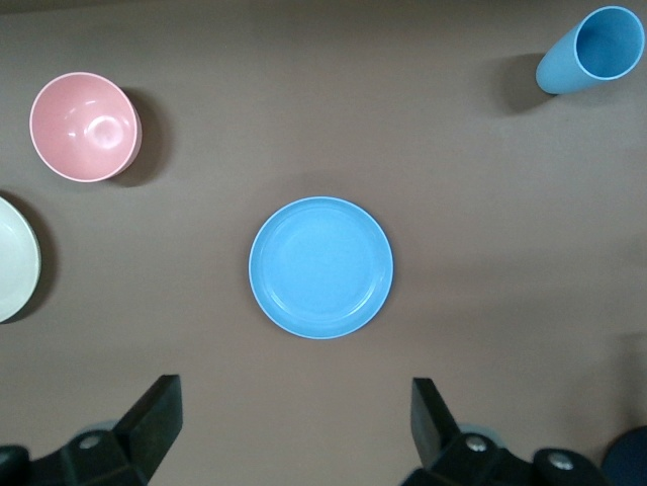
Prompt: How far away is the blue plate near (x=319, y=258) from the hand's fingertips? Give it in centimeters. Round it.
Response: The distance separating the blue plate near (x=319, y=258) from the fingertips is 39 centimeters.

